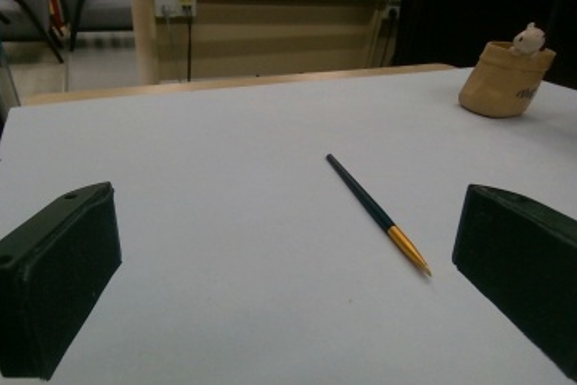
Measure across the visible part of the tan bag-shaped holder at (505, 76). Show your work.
Real size ≈ 7.5 cm
Edges: (477, 63), (534, 93)
Size in pixels = sqrt((534 - 477)^2 + (93 - 63)^2) = 64 px
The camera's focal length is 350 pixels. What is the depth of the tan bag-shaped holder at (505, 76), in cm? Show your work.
Distance from the camera = focal length * real size / size in pixels = 350 * 7.5 / 64 = 41.0 cm
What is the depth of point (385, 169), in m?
0.311
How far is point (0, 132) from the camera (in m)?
1.250
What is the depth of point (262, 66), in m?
1.771
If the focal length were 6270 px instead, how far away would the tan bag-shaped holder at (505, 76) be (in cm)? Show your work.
Distance from the camera = focal length * real size / size in pixels = 6270 * 7.5 / 64 = 734.8 cm
